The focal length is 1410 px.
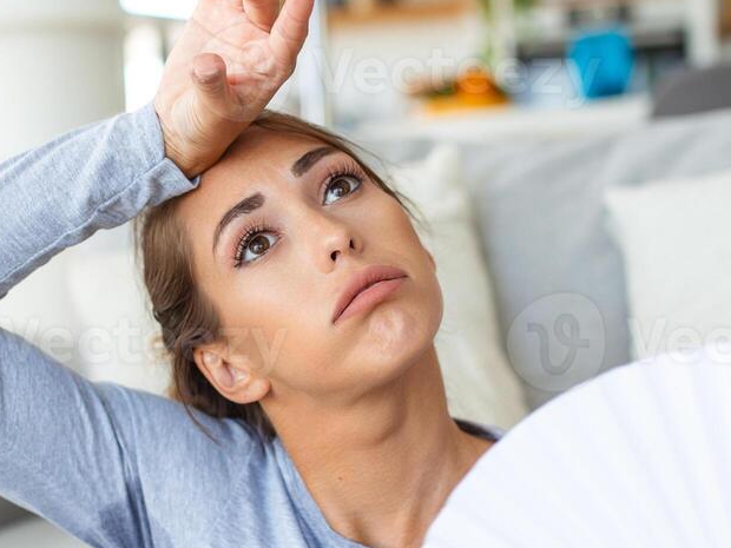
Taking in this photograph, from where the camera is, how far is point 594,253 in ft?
6.75

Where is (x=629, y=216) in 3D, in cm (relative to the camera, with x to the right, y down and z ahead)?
(37, -8, 201)

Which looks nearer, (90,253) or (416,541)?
(416,541)

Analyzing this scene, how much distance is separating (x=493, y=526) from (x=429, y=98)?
508 centimetres

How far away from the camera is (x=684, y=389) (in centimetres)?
91

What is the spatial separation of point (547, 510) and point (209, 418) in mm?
481

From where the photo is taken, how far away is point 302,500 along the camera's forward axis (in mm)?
1251

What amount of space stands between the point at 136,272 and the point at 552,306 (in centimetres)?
62

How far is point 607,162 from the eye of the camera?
2173 mm

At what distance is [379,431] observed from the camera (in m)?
1.21

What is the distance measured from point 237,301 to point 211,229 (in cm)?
6

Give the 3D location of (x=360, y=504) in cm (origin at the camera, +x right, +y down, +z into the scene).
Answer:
(0, 21, 124)

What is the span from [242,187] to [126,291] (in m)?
0.77

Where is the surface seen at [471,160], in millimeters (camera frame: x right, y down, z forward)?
(164, -175, 2225)

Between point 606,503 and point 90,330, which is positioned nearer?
point 606,503

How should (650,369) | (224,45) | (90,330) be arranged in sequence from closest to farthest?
1. (650,369)
2. (224,45)
3. (90,330)

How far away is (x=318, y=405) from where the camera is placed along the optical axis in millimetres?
1206

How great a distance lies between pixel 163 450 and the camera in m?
1.27

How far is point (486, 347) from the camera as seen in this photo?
187cm

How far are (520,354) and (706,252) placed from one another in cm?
30

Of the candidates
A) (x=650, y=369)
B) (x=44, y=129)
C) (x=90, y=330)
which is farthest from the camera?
(x=44, y=129)

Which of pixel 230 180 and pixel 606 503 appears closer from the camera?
pixel 606 503

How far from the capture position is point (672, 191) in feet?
6.54
